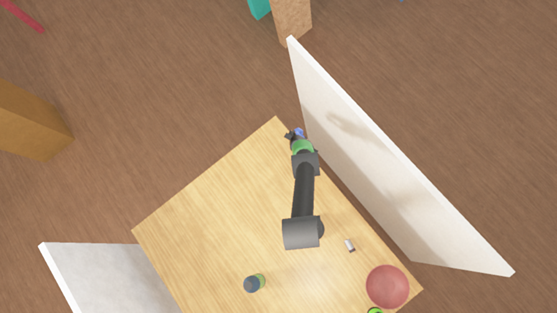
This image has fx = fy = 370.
* **camera-to-pixel x=311, y=185 distance (m):** 0.95
* **the battery @ x=349, y=245 z-depth (m):** 1.40
* **range to the bottle @ x=253, y=282 (m):** 1.29
* **3D distance between the bowl @ x=387, y=287 and pixel x=363, y=213 (m):** 0.84
* **the bowl @ x=387, y=287 z distance from camera (m):** 1.37
* **measured distance pixel x=294, y=35 to the bottle @ x=253, y=282 (m):** 1.72
* **nearest pick (pixel x=383, y=220, pixel x=188, y=248):** pixel x=188, y=248
